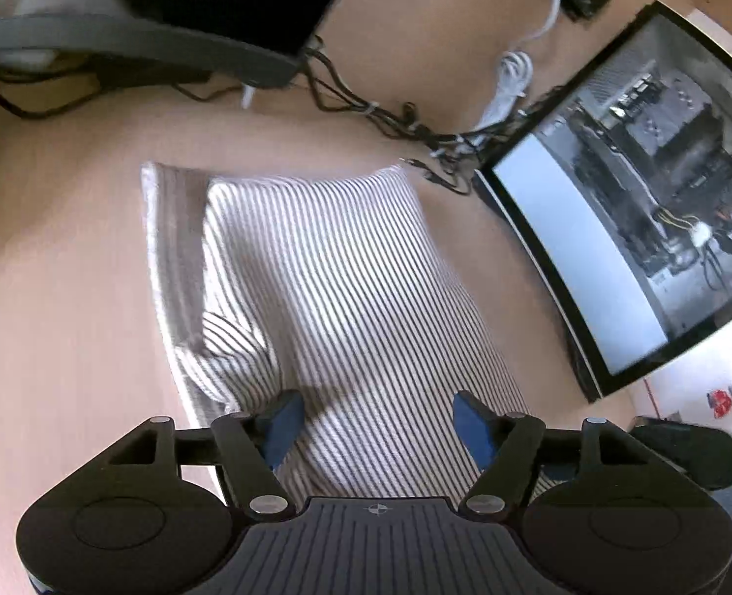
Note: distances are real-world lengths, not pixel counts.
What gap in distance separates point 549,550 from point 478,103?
57.6 cm

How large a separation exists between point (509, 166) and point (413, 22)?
246mm

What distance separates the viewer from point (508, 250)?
476 mm

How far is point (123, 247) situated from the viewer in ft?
0.58

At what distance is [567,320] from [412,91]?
36.2 centimetres

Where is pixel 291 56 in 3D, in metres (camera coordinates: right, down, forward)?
(-0.040, -0.130, 0.170)

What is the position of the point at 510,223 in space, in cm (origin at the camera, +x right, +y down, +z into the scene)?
(20.1, -10.4, 49.1)

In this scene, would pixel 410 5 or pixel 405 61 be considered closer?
pixel 410 5

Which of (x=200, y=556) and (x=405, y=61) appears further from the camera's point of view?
(x=405, y=61)

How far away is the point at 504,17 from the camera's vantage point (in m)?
0.36

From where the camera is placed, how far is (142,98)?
0.24 meters

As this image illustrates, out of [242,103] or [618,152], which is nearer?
[242,103]

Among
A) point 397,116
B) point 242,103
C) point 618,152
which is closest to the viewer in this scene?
point 242,103

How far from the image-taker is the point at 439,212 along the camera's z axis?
16.31 inches

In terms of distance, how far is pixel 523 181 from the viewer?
479mm

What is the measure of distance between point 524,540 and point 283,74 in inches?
8.61

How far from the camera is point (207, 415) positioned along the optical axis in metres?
0.14

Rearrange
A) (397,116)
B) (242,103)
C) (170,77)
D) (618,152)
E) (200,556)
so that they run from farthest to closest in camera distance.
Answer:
(397,116) > (618,152) > (242,103) > (170,77) > (200,556)

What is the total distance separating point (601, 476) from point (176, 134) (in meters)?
0.32

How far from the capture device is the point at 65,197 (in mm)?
165

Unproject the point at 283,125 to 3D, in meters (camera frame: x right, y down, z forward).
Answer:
(-0.081, -0.168, 0.333)

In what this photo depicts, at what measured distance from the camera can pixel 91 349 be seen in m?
0.14

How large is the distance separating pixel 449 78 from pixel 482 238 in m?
0.23
